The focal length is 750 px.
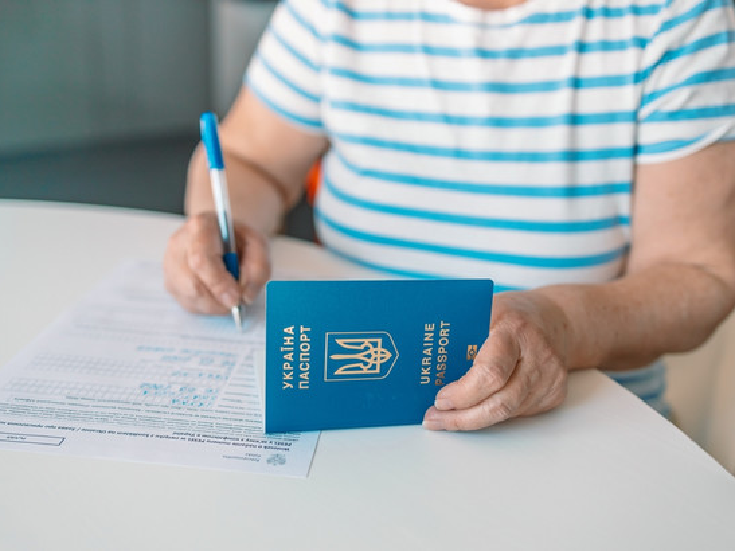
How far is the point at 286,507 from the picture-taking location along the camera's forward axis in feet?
1.69

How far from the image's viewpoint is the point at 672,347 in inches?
32.5

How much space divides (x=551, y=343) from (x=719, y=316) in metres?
0.29

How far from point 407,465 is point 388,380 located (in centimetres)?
7

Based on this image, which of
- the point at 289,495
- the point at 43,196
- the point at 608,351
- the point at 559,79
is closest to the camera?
the point at 289,495

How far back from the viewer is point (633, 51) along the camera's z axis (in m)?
0.85

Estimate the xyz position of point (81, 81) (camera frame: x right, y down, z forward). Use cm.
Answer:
(-145, -98, 380)

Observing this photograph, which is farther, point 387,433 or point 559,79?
point 559,79

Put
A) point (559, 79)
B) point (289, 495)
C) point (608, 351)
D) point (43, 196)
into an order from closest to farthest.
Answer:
point (289, 495), point (608, 351), point (559, 79), point (43, 196)

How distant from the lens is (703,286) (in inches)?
31.7

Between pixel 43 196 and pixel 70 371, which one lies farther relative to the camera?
pixel 43 196

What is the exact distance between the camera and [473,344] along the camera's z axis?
23.8 inches

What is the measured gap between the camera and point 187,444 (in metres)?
0.57

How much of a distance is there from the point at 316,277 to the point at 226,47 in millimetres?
3582

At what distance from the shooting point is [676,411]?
100 cm

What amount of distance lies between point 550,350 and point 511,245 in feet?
1.04

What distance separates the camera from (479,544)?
49 cm

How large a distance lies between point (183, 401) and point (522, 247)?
0.49 m

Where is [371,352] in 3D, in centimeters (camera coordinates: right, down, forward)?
(0, 6, 58)

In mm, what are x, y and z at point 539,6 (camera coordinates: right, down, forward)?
(204, -320, 888)

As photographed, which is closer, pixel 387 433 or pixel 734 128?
pixel 387 433

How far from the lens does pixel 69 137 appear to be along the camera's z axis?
387cm

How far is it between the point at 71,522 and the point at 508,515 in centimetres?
29
